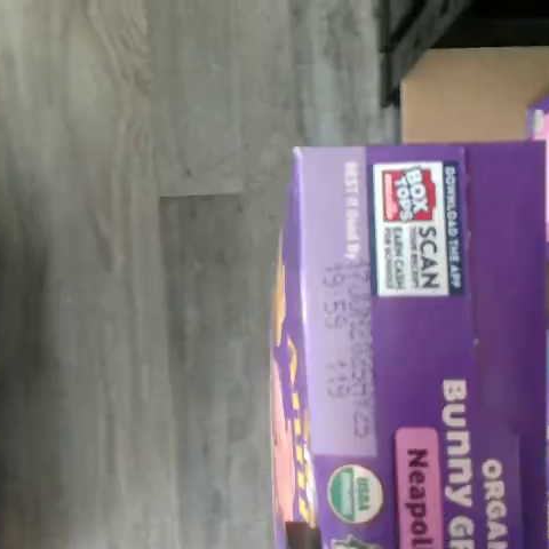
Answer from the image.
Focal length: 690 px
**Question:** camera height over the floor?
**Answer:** The camera is at 68.8 cm.

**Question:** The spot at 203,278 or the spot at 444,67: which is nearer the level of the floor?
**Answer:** The spot at 203,278 is lower.

